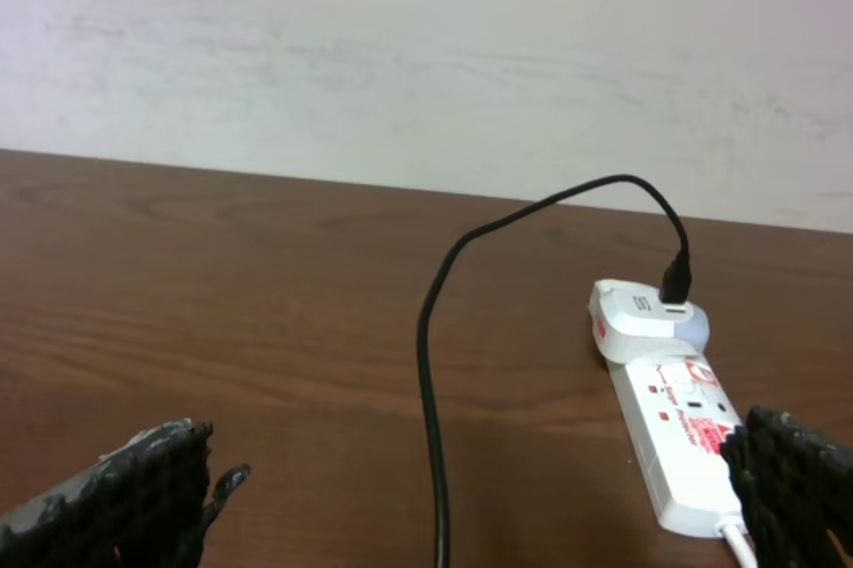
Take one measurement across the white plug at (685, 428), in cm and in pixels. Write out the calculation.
True size: about 16.0 cm
Edges: (635, 284), (723, 536)
Apparent size = sqrt((723 - 635)^2 + (536 - 284)^2) = 267 px
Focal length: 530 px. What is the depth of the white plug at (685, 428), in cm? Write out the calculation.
Depth = focal length * true size / apparent size = 530 * 16.0 / 267 = 31.8 cm
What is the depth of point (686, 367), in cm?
33.9
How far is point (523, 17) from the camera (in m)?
0.528
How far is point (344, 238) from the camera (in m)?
0.503
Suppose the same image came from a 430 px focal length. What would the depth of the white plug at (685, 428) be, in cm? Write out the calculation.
Depth = focal length * true size / apparent size = 430 * 16.0 / 267 = 25.8 cm
